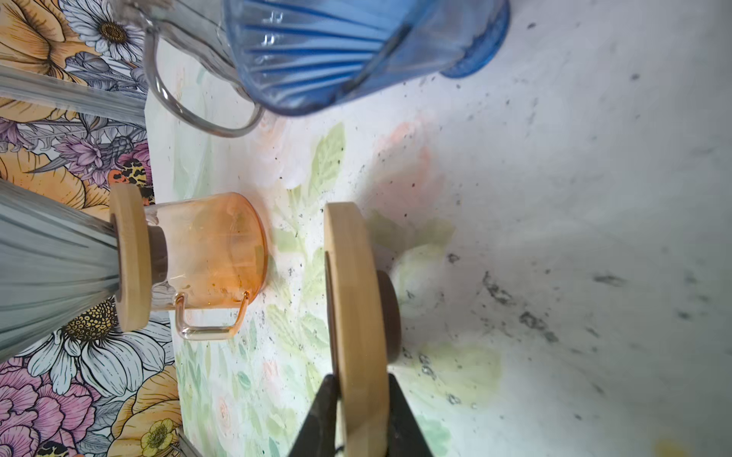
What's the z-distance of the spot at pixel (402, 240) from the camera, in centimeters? 13.4
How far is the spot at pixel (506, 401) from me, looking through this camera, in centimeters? 10.5
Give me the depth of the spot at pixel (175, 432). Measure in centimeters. 58.2
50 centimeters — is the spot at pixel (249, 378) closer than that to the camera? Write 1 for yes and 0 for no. 1
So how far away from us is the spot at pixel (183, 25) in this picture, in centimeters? 13.8
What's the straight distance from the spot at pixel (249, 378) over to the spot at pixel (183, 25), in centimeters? 29.0
